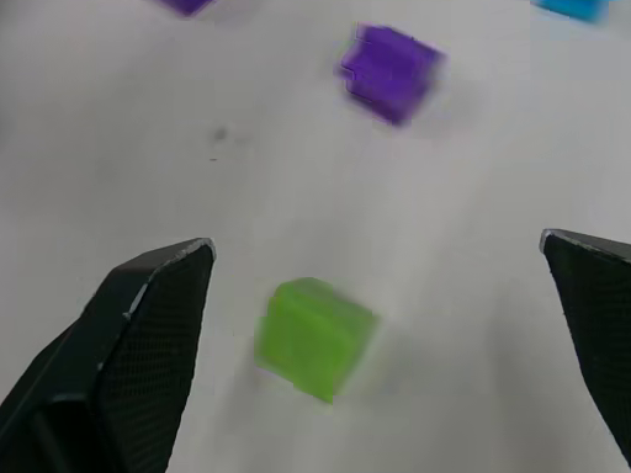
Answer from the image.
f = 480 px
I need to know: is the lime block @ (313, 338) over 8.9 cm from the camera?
Yes
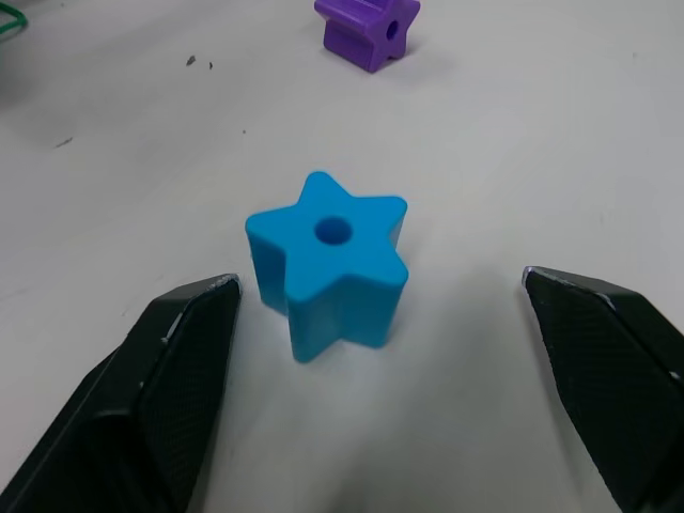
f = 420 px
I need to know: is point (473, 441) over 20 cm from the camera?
No
